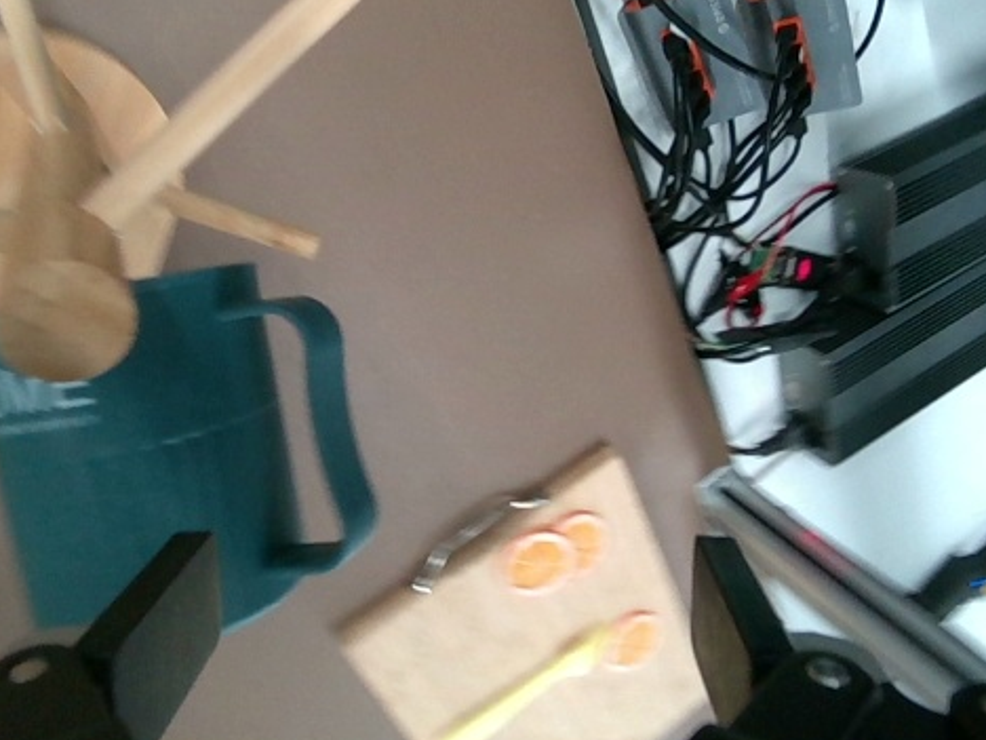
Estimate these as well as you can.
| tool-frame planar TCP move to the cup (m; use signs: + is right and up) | [-0.078, +0.016] |
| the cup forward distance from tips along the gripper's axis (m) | 0.039 |
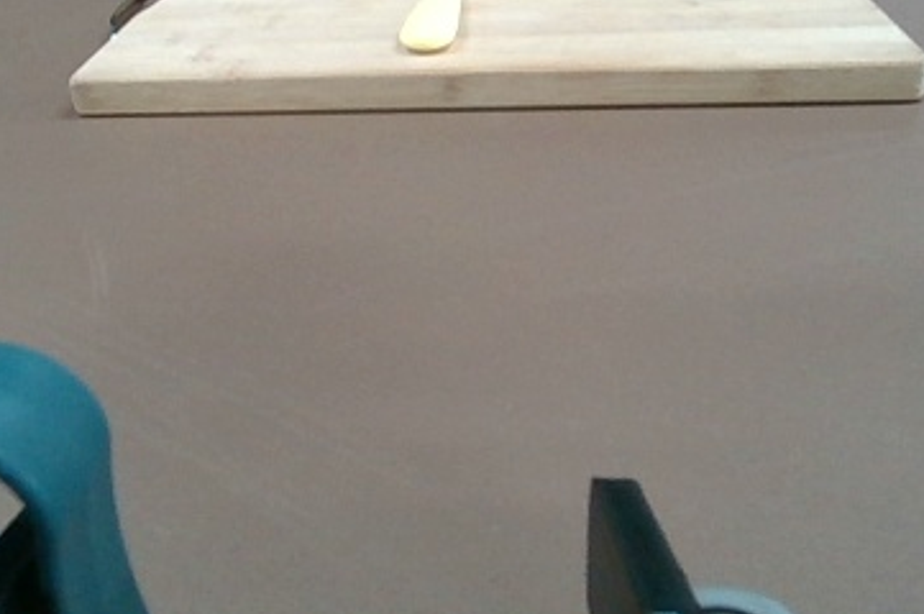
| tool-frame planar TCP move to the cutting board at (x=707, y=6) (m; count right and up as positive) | [+0.139, +0.110] |
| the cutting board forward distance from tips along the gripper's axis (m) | 0.269 |
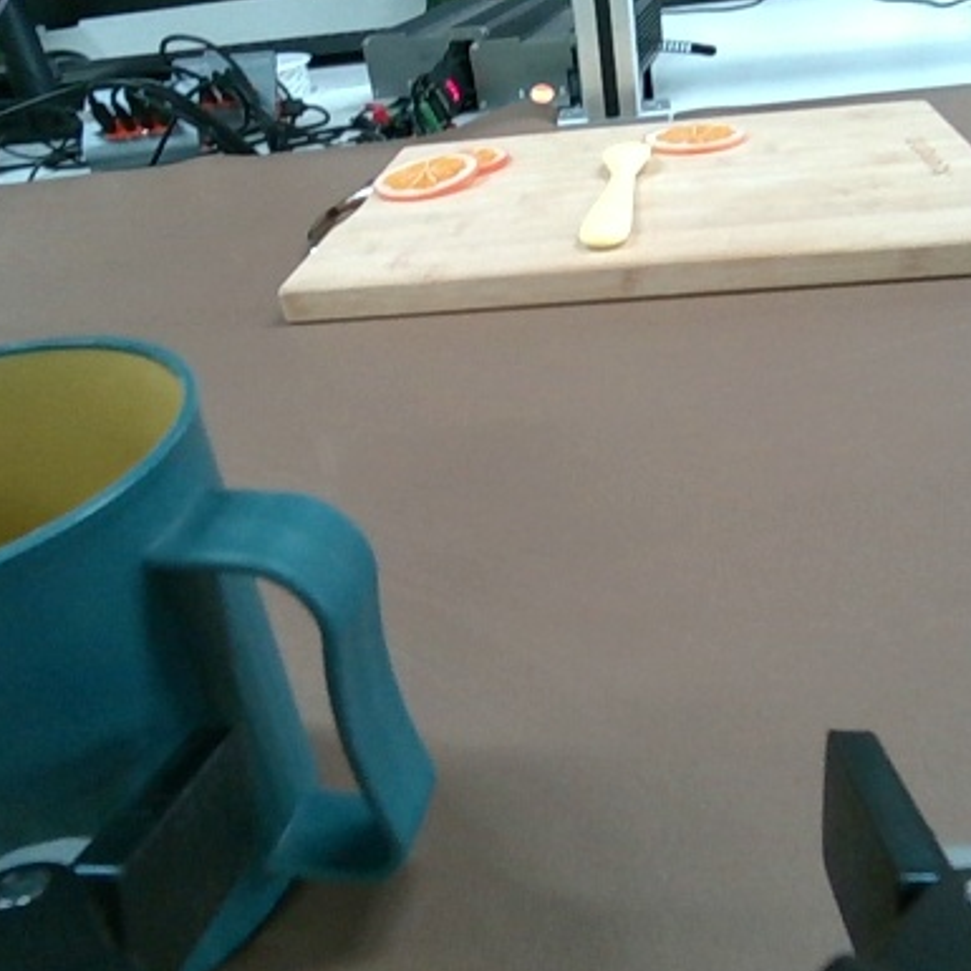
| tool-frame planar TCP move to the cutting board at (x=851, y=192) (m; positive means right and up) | [+0.129, +0.141] |
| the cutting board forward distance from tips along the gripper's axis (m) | 0.308 |
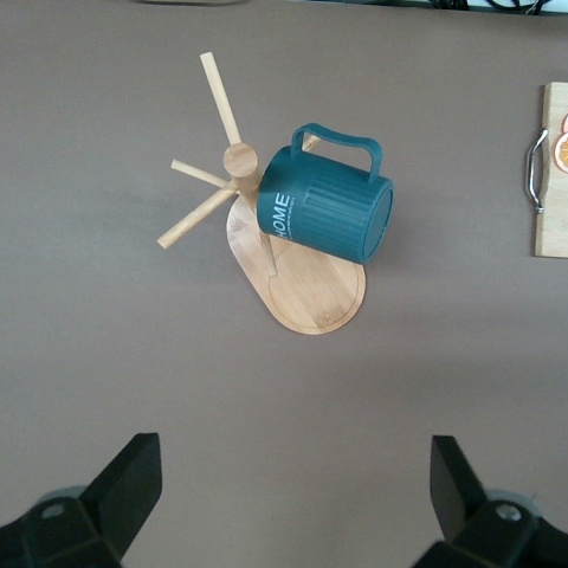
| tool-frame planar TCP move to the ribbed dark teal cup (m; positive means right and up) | [+0.008, +0.112] |
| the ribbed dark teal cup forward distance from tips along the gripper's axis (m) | 0.211 |
